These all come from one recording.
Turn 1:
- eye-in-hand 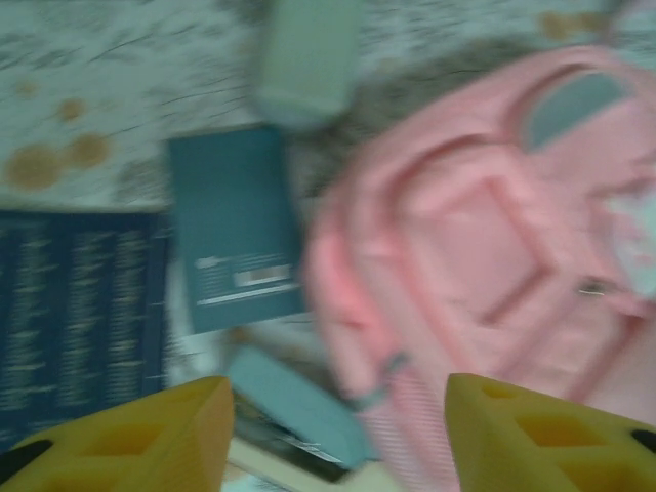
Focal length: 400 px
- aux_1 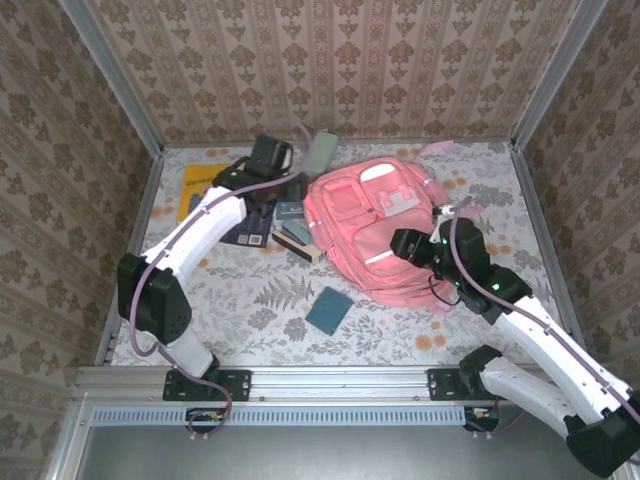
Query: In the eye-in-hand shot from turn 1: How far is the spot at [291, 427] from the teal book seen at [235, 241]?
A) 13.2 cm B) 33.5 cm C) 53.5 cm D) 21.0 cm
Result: A)
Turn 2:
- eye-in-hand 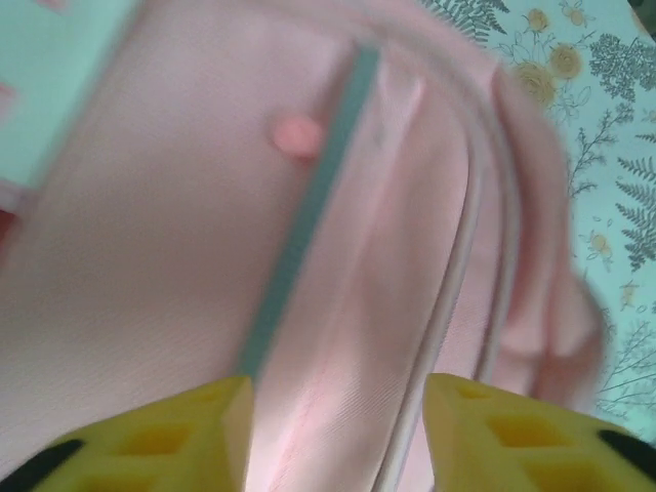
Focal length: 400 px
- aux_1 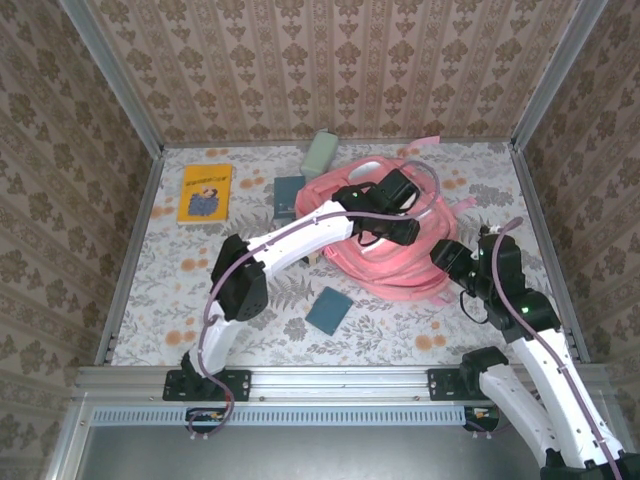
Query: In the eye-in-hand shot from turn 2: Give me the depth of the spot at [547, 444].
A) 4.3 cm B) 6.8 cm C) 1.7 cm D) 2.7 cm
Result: B)
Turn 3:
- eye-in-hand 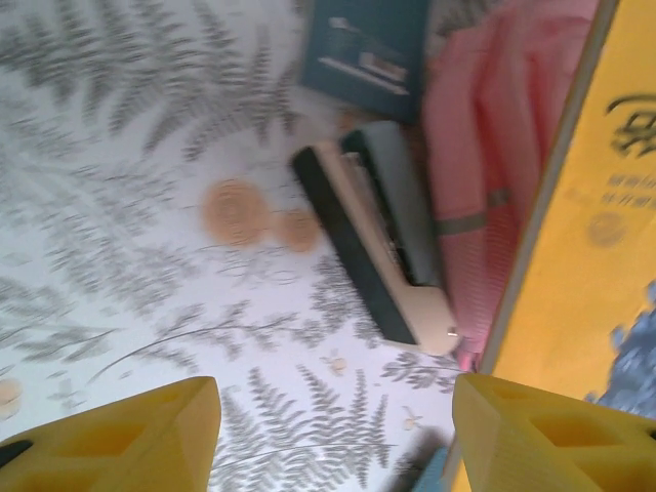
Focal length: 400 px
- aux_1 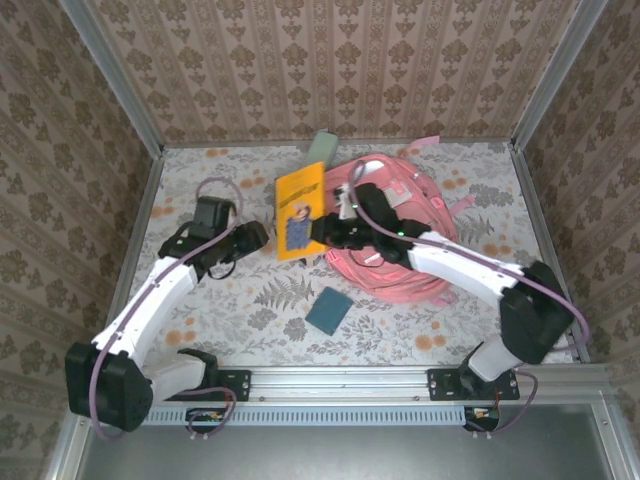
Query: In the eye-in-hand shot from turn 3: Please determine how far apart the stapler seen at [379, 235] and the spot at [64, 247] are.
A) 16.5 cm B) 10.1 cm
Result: A)
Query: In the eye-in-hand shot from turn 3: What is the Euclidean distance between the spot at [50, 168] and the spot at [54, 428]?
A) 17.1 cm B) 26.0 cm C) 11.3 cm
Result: A)
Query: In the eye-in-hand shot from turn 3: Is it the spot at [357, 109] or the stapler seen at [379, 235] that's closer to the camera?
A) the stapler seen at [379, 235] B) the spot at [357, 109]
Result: A)
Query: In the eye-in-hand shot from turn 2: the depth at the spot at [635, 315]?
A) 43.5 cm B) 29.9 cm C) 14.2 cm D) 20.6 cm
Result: B)
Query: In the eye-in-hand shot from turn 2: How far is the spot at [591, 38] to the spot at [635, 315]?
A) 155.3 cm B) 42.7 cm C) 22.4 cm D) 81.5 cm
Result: C)
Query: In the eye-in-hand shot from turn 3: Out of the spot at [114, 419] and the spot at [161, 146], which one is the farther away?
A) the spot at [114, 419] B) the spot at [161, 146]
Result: B)
